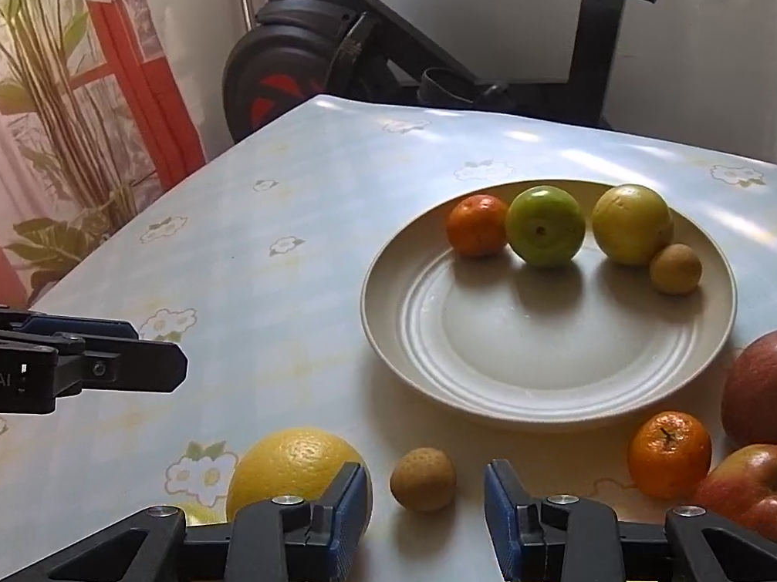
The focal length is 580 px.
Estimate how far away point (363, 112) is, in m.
0.588
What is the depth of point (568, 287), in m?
0.317
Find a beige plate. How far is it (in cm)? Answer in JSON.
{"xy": [582, 344], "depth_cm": 28.5}
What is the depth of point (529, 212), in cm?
30.7
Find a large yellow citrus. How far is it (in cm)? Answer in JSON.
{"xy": [298, 459], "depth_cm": 20.3}
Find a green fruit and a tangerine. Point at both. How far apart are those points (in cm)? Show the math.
Green fruit: at (543, 219), depth ≈ 30.4 cm
Tangerine: at (479, 219), depth ≈ 33.2 cm
Offset across the image ≈ 3.3 cm
Depth offset = 33.2 - 30.4 = 2.8 cm
Total distance = sqrt(offset across the image^2 + depth offset^2) = sqrt(3.3^2 + 2.8^2) = 4.3 cm
